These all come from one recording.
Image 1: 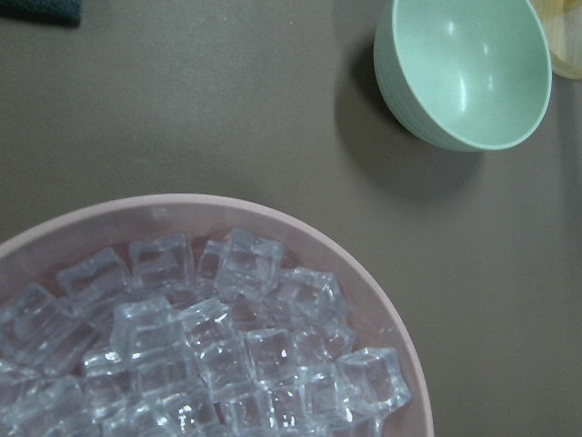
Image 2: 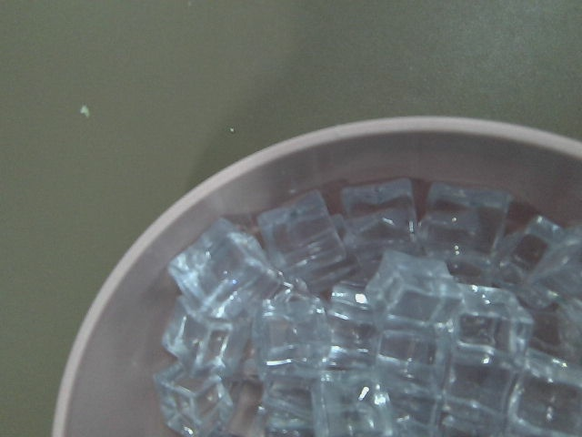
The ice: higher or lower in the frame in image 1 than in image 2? lower
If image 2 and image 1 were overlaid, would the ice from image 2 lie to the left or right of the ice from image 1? left
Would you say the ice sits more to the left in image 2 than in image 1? yes
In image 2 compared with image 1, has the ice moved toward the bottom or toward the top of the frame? toward the top
